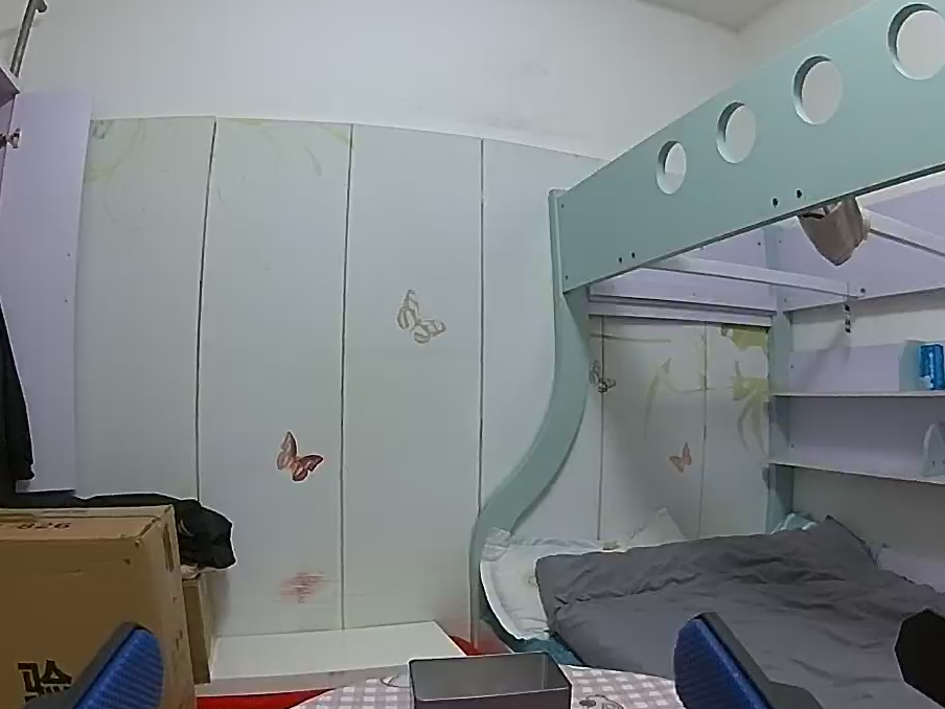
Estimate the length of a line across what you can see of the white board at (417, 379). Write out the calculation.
True size: about 38.3 cm
Opposite edges: (344, 378), (480, 381)
Apparent size = sqrt((480 - 344)^2 + (381 - 378)^2) = 136 px
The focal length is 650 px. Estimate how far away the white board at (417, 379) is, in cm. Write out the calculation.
Distance from the camera = focal length * true size / apparent size = 650 * 38.3 / 136 = 183.1 cm
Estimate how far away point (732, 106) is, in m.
1.02
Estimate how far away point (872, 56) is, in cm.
67.1
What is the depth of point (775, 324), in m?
2.05
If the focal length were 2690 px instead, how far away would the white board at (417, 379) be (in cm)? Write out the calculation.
Distance from the camera = focal length * true size / apparent size = 2690 * 38.3 / 136 = 757.6 cm
